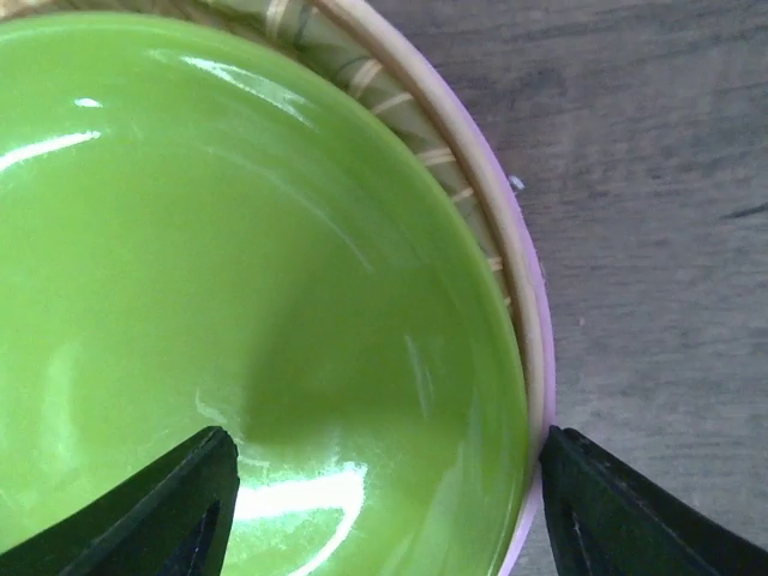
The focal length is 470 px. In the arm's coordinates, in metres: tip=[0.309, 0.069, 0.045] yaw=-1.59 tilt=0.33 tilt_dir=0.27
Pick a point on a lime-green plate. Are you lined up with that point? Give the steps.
Lime-green plate: pixel (231, 255)
Spot straight below the gripper: (391, 445)
Error right in the picture ~ -0.035 m
Error up in the picture ~ 0.040 m
Picture right, in the arm's axes = (cos(yaw), sin(yaw)) = (cos(-1.59), sin(-1.59)) = (-0.019, -1.000)
Picture up, in the arm's axes = (-sin(yaw), cos(yaw)) = (1.000, -0.019)
Move = error right * picture right + error up * picture up = -0.035 * (-0.019, -1.000) + 0.040 * (1.000, -0.019) = (0.041, 0.034) m
New position = tip + move = (0.309, 0.069) + (0.041, 0.034) = (0.350, 0.103) m
Length of the move = sqrt(0.041**2 + 0.034**2) = 0.053 m
Lined up (within 0.02 m)? 0.053 >= 0.02, so no
